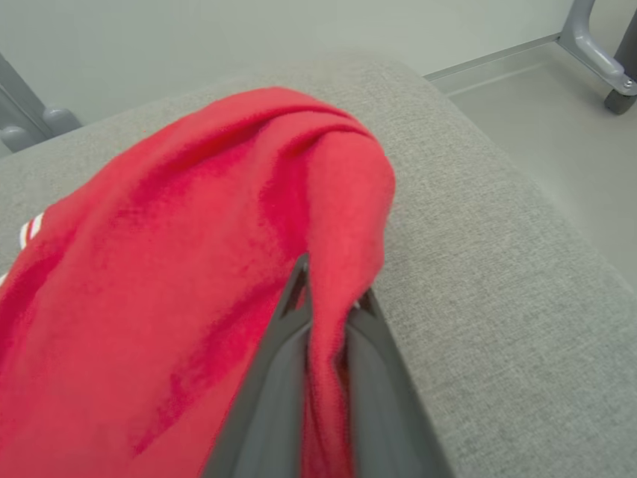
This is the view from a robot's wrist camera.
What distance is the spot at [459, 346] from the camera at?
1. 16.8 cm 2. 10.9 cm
1. 16.8 cm
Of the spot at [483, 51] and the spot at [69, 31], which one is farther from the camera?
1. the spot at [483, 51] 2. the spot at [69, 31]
1. the spot at [483, 51]
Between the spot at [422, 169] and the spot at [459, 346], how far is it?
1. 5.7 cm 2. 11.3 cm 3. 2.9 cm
2. 11.3 cm
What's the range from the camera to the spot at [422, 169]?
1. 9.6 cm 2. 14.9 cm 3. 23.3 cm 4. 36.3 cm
3. 23.3 cm
